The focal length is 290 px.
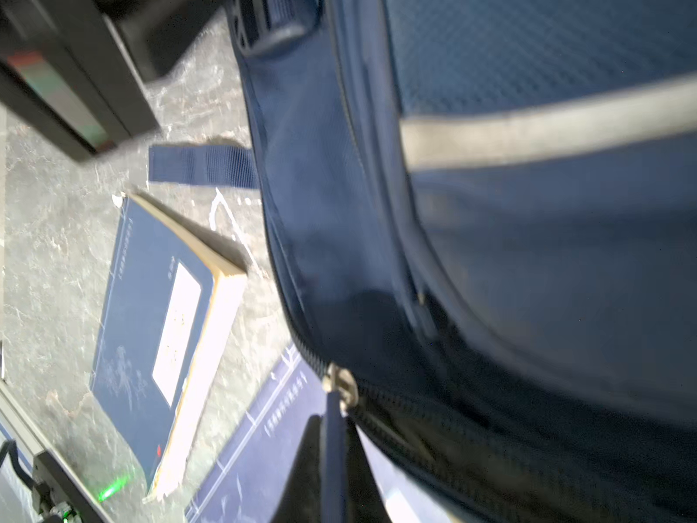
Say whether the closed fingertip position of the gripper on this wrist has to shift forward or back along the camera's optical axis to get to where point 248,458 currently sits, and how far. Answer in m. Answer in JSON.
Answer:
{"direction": "forward", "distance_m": 0.091}

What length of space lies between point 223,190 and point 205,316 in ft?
0.25

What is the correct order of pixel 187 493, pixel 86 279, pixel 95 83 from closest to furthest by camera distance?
pixel 95 83, pixel 187 493, pixel 86 279

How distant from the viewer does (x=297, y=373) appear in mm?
164

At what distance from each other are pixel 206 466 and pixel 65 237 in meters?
0.25

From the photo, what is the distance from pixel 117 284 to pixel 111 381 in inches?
3.35

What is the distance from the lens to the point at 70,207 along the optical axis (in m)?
0.27

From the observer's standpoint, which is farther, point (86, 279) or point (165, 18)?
point (86, 279)

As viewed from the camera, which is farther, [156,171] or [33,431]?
[33,431]

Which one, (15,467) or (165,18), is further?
(15,467)

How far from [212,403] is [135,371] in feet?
0.24

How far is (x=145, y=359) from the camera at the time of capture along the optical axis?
218 millimetres

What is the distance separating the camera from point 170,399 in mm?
203

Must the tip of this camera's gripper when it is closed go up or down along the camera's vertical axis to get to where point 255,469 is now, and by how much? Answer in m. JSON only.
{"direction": "down", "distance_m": 0.073}

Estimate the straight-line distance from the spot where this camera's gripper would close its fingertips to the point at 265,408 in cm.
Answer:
10.0

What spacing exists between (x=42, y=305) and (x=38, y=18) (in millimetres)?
401

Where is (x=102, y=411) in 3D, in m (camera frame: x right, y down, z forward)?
(-0.245, 0.139, 0.276)

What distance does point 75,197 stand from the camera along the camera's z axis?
26.4 cm

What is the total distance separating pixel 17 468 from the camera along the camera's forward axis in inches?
12.59

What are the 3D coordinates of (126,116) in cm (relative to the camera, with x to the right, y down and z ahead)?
(-5.9, -3.6, 7.5)

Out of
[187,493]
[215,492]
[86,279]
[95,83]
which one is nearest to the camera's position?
[95,83]

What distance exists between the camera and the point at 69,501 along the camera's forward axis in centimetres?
30.1

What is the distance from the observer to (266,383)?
0.18m

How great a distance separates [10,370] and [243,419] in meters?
0.43

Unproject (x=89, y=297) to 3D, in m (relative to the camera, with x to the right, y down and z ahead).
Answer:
(-0.250, 0.033, 0.268)

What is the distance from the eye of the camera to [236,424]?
0.20m

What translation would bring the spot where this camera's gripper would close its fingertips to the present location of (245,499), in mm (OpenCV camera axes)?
(-61, 96, 94)
